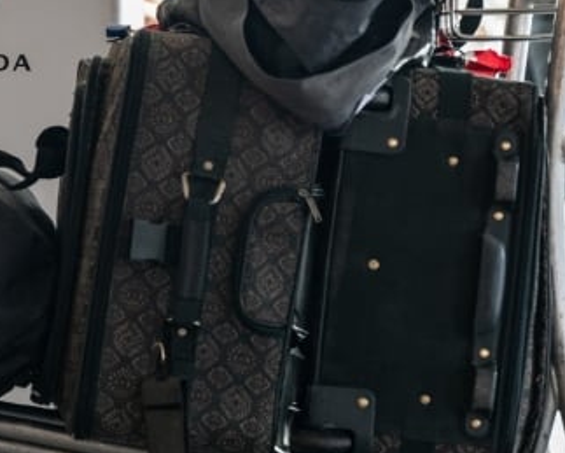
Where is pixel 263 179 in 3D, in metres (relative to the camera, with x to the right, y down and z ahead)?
(-0.02, -0.05, 2.47)

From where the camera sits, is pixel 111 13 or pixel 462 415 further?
pixel 111 13

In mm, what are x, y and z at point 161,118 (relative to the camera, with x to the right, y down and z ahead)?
(-137, -123, 2472)

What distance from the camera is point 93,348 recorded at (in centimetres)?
249

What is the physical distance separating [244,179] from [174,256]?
0.39 ft

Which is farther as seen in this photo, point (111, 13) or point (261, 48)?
point (111, 13)

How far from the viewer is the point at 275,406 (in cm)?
248

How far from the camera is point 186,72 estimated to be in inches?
97.5

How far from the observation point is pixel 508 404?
2.51 m

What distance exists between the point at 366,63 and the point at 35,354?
1.74 ft

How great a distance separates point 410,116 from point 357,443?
0.38 metres

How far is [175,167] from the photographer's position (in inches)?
97.6

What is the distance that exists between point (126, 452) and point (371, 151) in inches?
17.6

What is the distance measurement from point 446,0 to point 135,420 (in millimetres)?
673

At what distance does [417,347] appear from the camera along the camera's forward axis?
2508 millimetres

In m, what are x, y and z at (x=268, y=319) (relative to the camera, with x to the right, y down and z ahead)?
(-0.02, 0.10, 2.46)

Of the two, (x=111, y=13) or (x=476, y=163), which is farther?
(x=111, y=13)

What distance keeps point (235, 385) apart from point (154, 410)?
0.31ft

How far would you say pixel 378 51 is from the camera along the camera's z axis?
7.87 feet

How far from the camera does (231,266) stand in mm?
2469

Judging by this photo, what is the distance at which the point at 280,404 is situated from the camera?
2.49 meters
